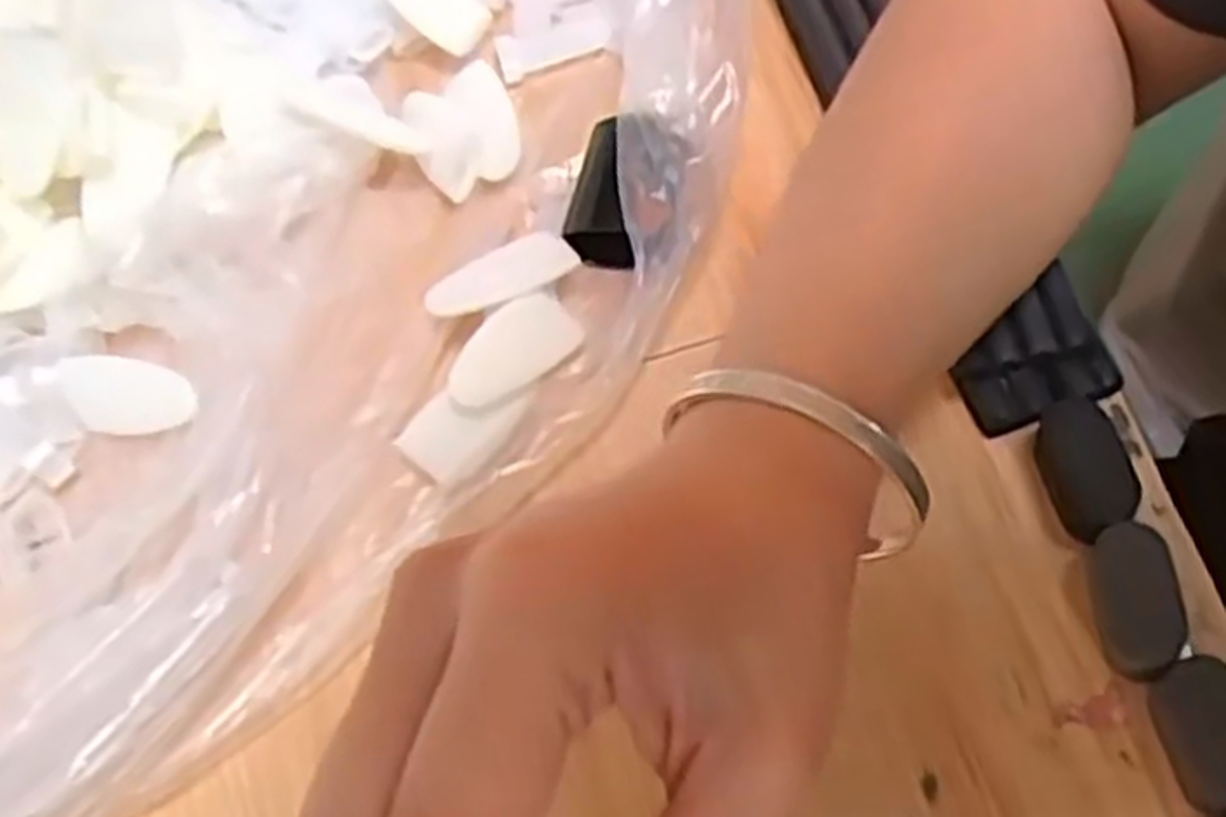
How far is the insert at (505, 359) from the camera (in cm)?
33.7
